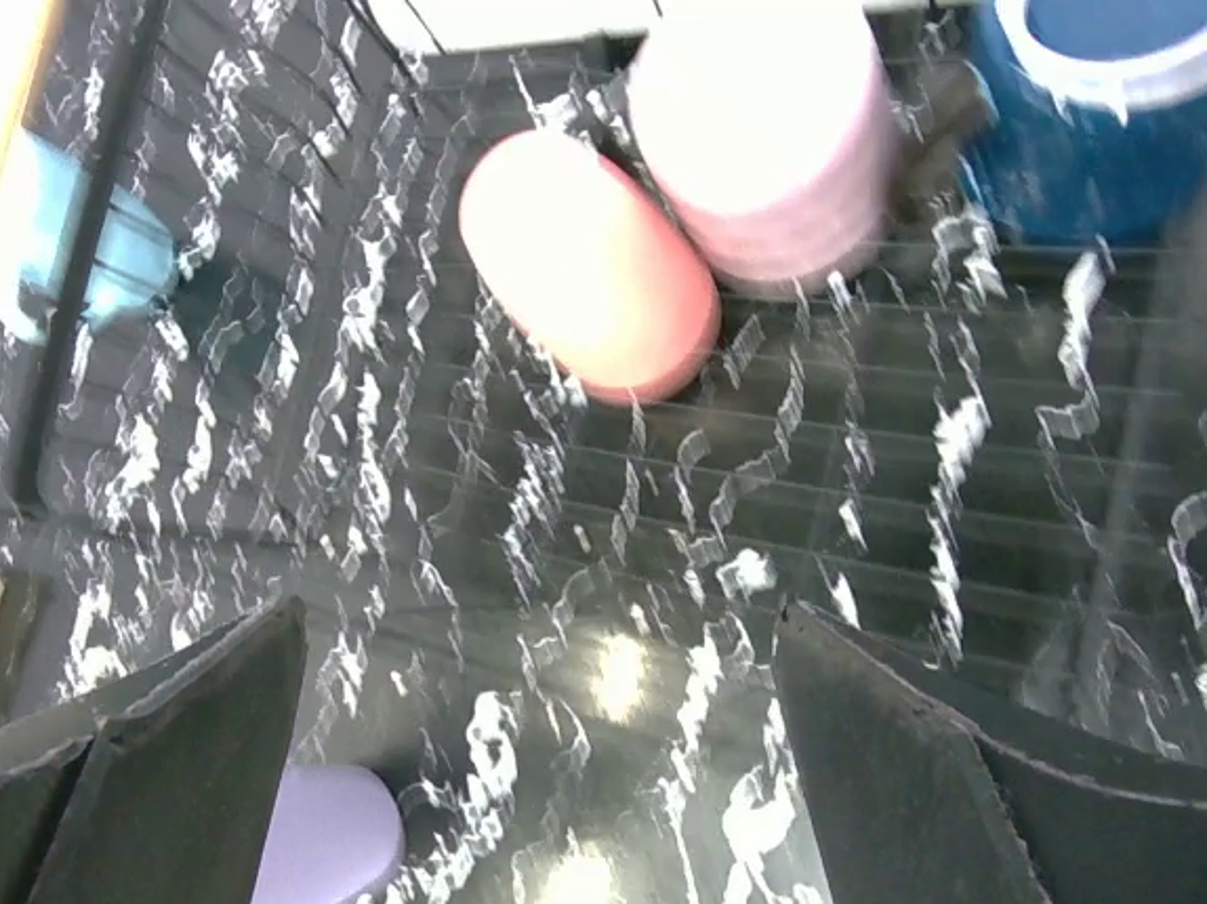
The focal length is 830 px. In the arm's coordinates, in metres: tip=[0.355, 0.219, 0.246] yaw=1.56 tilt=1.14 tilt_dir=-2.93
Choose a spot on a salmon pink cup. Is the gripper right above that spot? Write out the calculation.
Salmon pink cup: pixel (587, 263)
Spot straight below the gripper: (775, 662)
Error right in the picture: about -0.034 m
Error up in the picture: about 0.136 m
Picture right, in the arm's axes = (cos(yaw), sin(yaw)) = (cos(1.56), sin(1.56)) = (0.011, 1.000)
Picture up, in the arm's axes = (-sin(yaw), cos(yaw)) = (-1.000, 0.011)
Move = error right * picture right + error up * picture up = -0.034 * (0.011, 1.000) + 0.136 * (-1.000, 0.011) = (-0.136, -0.033) m
New position = tip + move = (0.355, 0.219) + (-0.136, -0.033) = (0.219, 0.186) m
Length of the move = sqrt((-0.136)^2 + (-0.033)^2) = 0.140 m
Lined up (within 0.02 m)? 0.140 >= 0.02, so no
